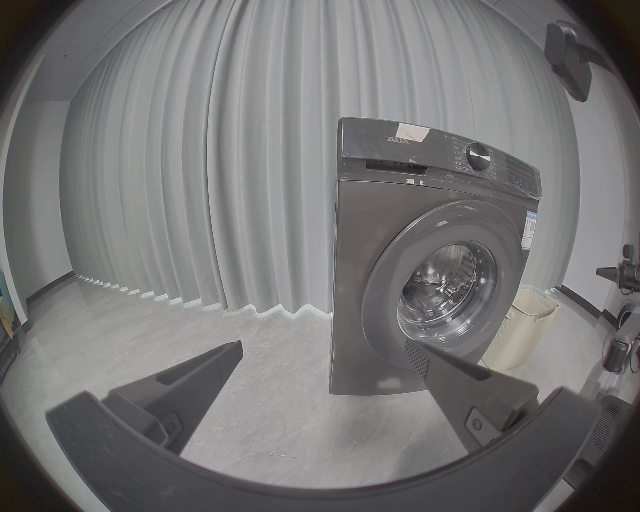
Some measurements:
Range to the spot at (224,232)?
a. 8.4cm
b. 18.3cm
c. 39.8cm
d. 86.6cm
d.
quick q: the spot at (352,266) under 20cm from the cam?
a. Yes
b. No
b.
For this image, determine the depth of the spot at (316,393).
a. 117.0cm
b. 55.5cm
b.
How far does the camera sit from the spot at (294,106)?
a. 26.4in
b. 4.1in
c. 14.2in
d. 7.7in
a.
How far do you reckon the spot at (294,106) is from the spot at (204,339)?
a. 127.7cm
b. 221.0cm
a.
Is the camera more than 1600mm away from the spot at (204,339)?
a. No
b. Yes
a.
